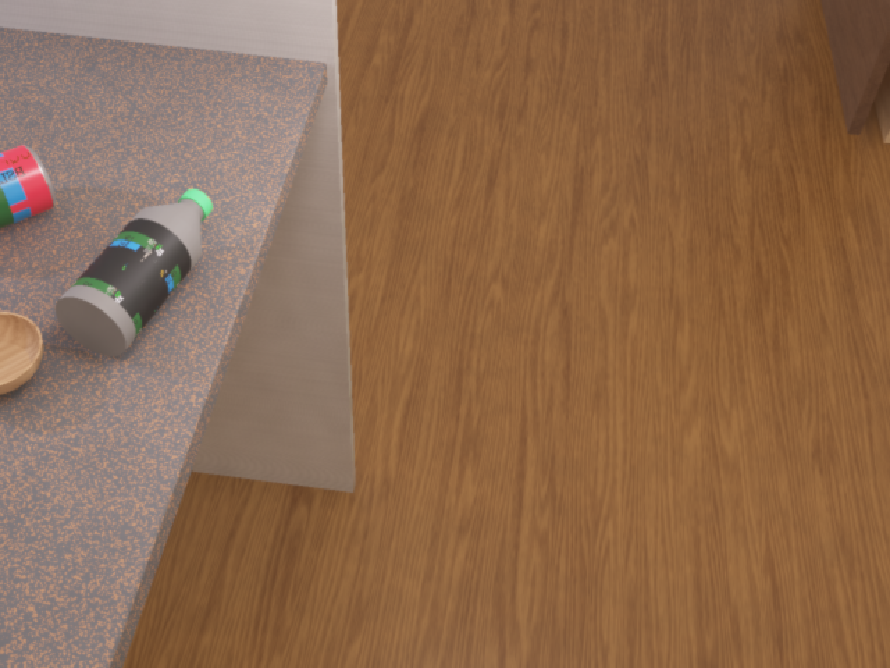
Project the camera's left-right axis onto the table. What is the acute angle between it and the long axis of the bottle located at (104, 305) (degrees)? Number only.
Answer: 68
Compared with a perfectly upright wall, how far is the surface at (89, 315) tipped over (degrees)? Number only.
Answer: 0
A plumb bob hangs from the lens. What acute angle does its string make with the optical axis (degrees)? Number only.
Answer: 42
